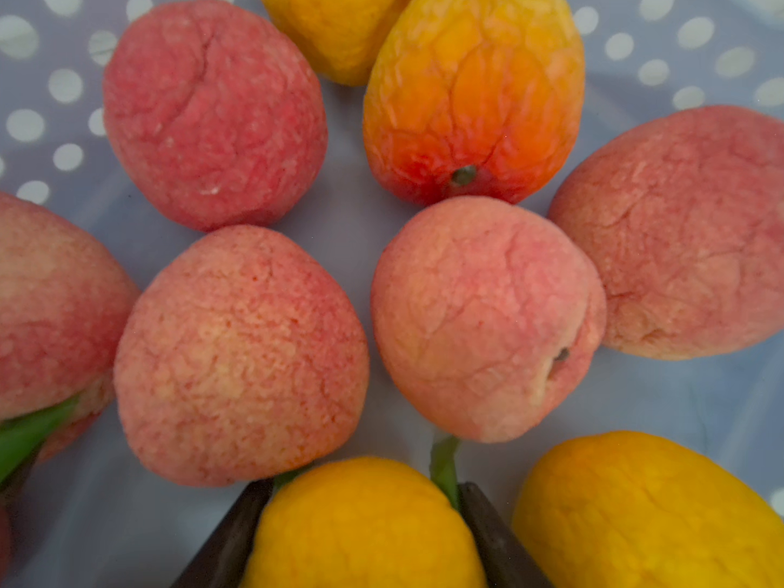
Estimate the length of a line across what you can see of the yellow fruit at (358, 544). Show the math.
True size ~ 4.3 cm
Edges: (254, 544), (474, 544)
Size in pixels = 474 - 254 = 220 px
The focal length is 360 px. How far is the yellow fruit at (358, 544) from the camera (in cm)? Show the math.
Distance from the camera = focal length * true size / size in pixels = 360 * 4.3 / 220 = 7.0 cm
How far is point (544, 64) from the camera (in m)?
0.079
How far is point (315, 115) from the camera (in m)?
0.101
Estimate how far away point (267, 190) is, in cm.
9.9
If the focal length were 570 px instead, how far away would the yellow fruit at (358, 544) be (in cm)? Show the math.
Distance from the camera = focal length * true size / size in pixels = 570 * 4.3 / 220 = 11.1 cm
